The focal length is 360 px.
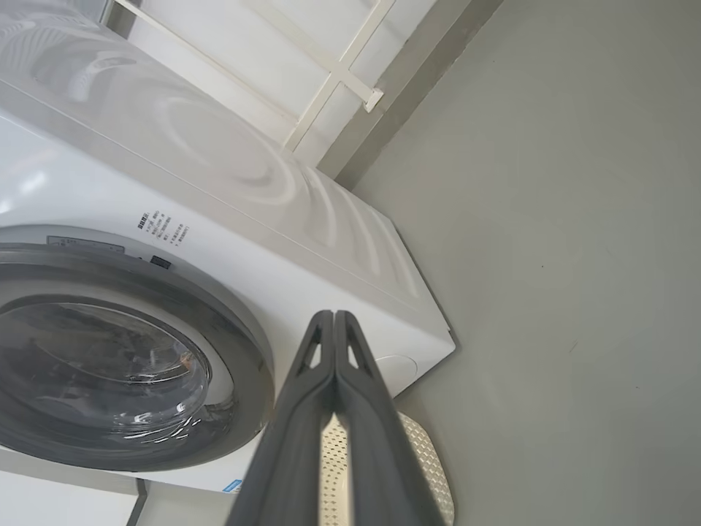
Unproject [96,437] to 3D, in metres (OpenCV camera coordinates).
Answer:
(-0.395, 0.274, 0.516)

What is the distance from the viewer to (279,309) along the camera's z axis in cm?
43.3

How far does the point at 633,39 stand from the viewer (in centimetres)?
53.9

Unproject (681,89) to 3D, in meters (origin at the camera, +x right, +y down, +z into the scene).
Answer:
(0.414, -0.217, 0.452)

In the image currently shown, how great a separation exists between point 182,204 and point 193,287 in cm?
8.4

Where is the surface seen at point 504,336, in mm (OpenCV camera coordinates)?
(213, 102, 510)

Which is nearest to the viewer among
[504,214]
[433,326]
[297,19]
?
[433,326]

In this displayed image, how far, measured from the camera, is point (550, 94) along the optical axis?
2.070ft

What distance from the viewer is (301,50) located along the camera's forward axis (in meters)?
0.930

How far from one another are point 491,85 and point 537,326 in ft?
1.833

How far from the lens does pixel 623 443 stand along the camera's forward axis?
0.355 m

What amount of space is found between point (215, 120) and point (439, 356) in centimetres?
50.1

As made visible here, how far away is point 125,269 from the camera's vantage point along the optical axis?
319mm

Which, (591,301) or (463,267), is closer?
(591,301)

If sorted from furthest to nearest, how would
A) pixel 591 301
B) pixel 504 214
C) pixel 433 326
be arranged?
1. pixel 504 214
2. pixel 433 326
3. pixel 591 301

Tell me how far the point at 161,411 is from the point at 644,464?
0.616 m

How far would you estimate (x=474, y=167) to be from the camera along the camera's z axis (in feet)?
2.336

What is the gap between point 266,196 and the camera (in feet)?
1.530

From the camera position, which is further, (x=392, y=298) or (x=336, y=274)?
(x=392, y=298)

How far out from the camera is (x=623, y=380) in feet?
1.241

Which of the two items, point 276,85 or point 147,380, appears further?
point 276,85

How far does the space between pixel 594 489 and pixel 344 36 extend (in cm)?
108.5

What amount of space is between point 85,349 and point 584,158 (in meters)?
0.757
